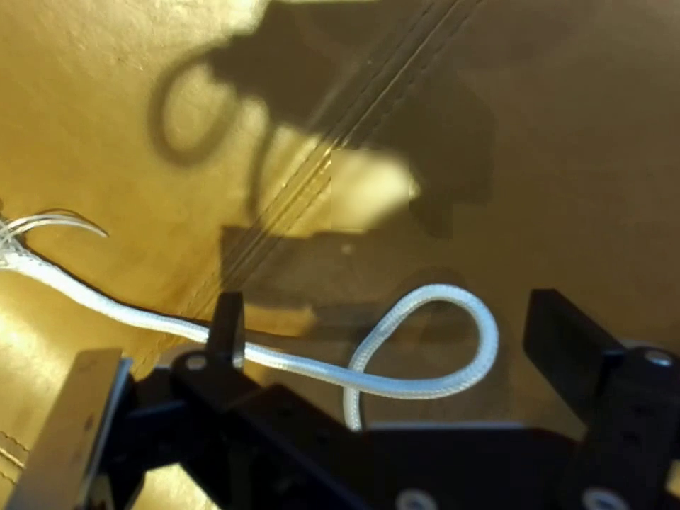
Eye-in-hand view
Taking depth into account, what's the distance between the surface at column 20, row 208 and the tan leather chair seat at column 75, row 121?
1. 47 mm 2. 450 mm 3. 99 mm 4. 211 mm
Answer: 1.
Compute the depth of the tan leather chair seat at column 75, row 121 in camera coordinates.
1. 453 mm 2. 301 mm 3. 200 mm 4. 681 mm
Answer: 3.
What's the distance between the surface at column 293, row 319 and the surface at column 596, row 255?
1. 197 mm 2. 116 mm
Answer: 2.
Which is the more distant of the surface at column 488, row 486 and the surface at column 622, row 233?
1. the surface at column 622, row 233 2. the surface at column 488, row 486
Answer: 1.
depth from camera for the surface at column 293, row 319
1. 141 mm 2. 214 mm 3. 93 mm
Answer: 2.
What's the distance to the surface at column 596, row 255 from the camera position?
1. 196 mm 2. 106 mm
Answer: 1.
